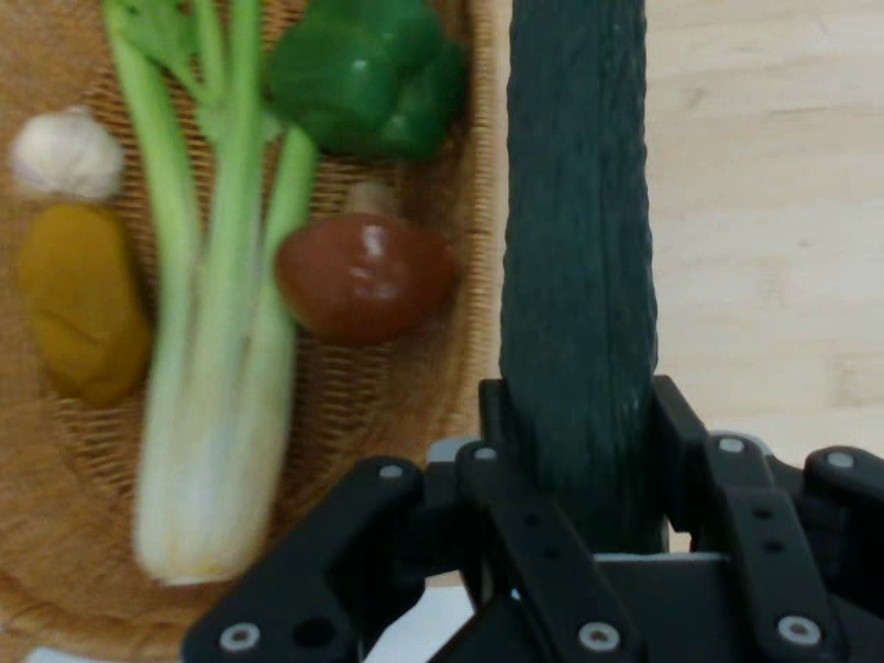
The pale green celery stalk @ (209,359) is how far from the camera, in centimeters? From where the picture was taken, the pale green celery stalk @ (209,359) is about 36.2cm away.
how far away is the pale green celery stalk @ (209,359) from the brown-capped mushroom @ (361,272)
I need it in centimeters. The brown-capped mushroom @ (361,272) and the pale green celery stalk @ (209,359) sit about 8.2cm from each other.
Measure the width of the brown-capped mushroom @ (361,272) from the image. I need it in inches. A grasp on the brown-capped mushroom @ (361,272) requires a jaw opening of about 3.0in.
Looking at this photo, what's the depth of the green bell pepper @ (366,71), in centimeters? The camera sees the green bell pepper @ (366,71) at a depth of 33.0cm.
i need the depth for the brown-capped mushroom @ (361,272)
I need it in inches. From where the picture was taken, the brown-capped mushroom @ (361,272) is about 13.2in away.
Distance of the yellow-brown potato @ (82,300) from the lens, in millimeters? Looking through the camera, the yellow-brown potato @ (82,300) is about 356mm away.
